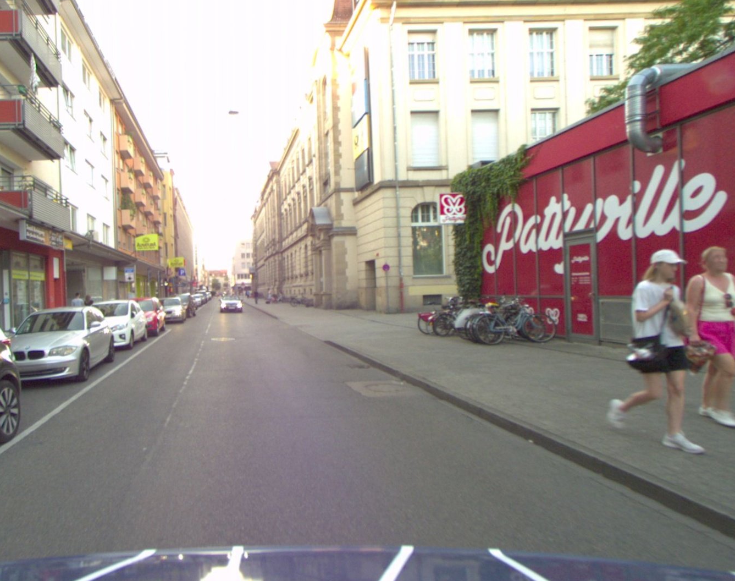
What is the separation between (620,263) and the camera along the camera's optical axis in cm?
1210

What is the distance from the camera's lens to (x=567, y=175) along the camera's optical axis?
13.6m

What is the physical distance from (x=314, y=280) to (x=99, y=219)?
2100 cm

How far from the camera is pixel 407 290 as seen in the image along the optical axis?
29.0m

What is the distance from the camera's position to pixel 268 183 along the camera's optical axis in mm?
71776

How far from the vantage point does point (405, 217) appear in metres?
29.0

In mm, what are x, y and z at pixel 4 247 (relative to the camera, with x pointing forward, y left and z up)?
(14140, 11919, 1453)

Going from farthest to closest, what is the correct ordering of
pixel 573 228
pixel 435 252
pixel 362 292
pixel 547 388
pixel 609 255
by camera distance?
1. pixel 362 292
2. pixel 435 252
3. pixel 573 228
4. pixel 609 255
5. pixel 547 388

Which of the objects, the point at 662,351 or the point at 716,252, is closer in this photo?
the point at 662,351

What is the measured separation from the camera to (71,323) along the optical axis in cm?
1054

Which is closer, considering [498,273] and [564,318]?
[564,318]

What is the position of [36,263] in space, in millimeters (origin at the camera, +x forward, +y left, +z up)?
(18261, 13791, 1167)

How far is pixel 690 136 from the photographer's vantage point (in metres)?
10.5

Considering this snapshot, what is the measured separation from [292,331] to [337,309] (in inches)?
534

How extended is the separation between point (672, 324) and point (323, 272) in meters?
30.4

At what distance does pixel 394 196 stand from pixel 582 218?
1648 cm

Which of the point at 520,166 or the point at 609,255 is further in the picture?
the point at 520,166

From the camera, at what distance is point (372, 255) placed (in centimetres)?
3103

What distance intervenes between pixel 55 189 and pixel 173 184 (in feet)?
176

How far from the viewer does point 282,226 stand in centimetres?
6585

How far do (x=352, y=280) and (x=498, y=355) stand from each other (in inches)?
876

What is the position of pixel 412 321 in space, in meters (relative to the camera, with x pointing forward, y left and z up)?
(24.12, -1.68, -1.42)

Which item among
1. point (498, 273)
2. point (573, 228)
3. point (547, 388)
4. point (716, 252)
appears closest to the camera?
point (547, 388)
